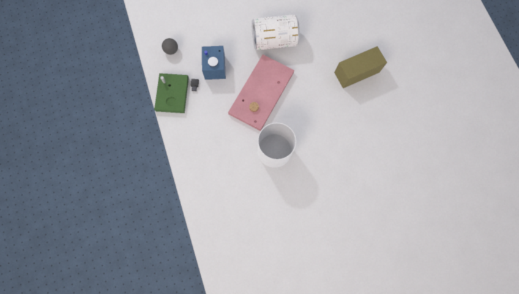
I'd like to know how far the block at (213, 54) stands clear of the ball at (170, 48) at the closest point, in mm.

65

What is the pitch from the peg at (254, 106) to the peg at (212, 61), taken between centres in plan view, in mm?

137

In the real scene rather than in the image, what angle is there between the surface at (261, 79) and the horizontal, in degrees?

0

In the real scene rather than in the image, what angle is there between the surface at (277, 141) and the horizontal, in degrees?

0

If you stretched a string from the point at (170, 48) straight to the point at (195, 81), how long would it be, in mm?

101

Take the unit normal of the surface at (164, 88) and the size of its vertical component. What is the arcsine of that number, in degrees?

89

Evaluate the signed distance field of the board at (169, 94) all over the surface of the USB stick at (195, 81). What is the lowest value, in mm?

8

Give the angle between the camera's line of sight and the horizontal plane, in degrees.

76

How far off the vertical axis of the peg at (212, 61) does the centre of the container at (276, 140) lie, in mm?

248

